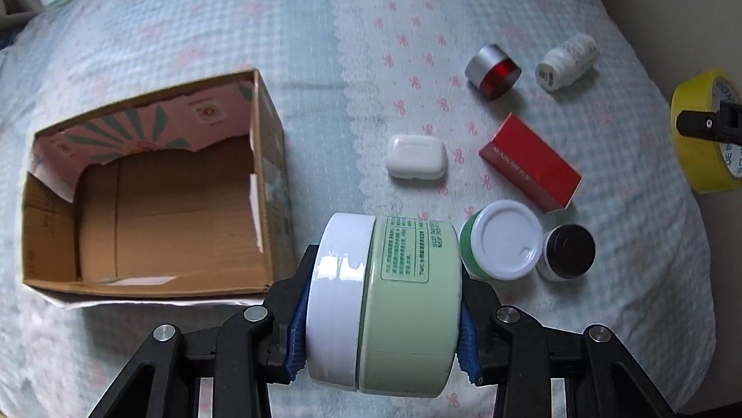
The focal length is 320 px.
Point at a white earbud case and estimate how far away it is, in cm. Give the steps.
Location: (417, 158)
Edges: (385, 156), (447, 159)
Apparent size = sqrt((447 - 385)**2 + (159 - 156)**2) = 62 px
Actual size ~ 6.1 cm
Depth = focal length * actual size / apparent size = 320 * 6.1 / 62 = 31.5 cm
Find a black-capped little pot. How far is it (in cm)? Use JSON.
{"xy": [569, 252], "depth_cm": 25.6}
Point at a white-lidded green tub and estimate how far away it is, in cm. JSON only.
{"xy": [502, 241], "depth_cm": 25.1}
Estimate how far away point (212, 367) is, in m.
0.062
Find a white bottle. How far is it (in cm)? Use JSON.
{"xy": [566, 63], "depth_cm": 32.4}
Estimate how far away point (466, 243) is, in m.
0.260
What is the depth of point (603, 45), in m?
0.394
